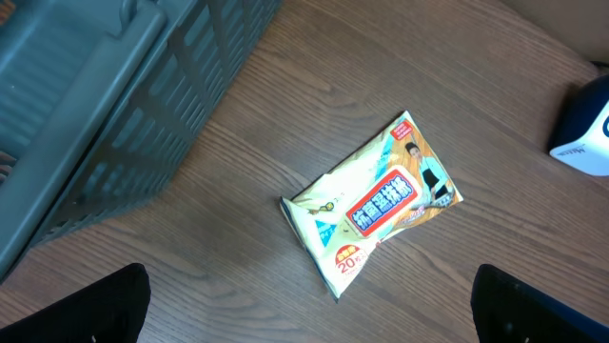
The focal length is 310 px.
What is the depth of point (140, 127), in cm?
18.5
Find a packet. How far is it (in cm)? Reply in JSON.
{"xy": [387, 190], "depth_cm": 36.7}
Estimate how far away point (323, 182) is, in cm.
38.6
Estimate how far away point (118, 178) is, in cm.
19.9
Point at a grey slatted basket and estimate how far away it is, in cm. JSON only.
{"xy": [110, 93], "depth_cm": 13.2}
